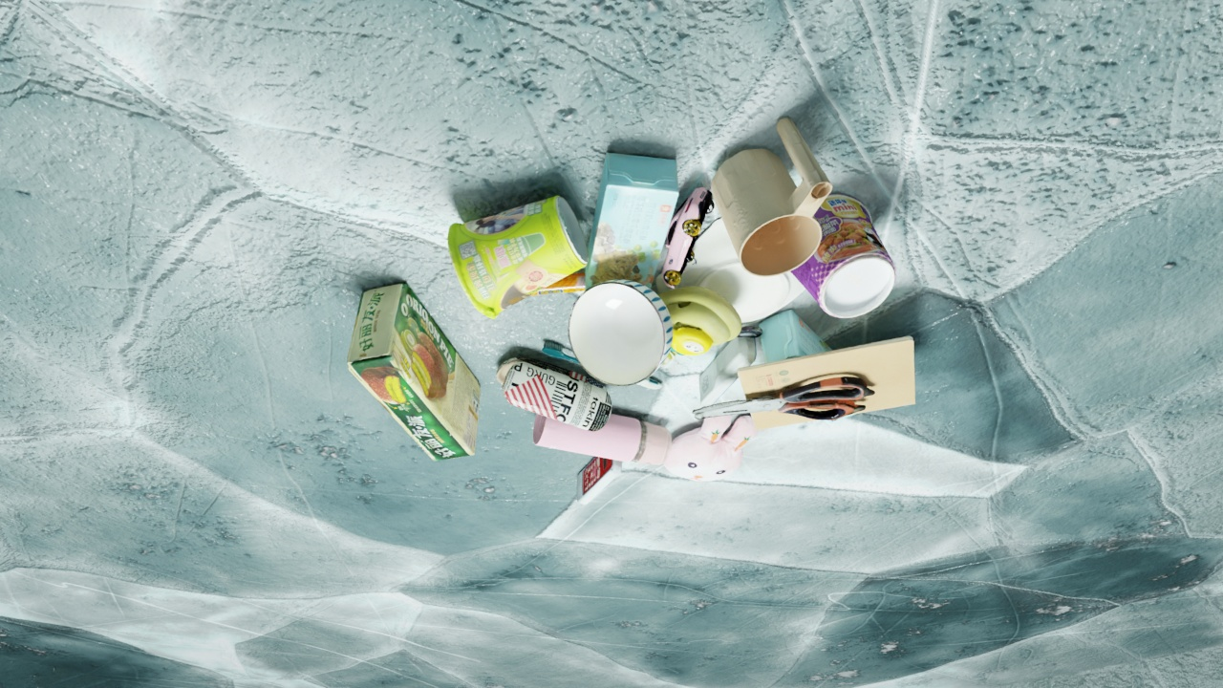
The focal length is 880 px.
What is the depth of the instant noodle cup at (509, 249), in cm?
93.5
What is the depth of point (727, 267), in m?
1.014
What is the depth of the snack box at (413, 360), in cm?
110.8
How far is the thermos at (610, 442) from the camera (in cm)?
128.5
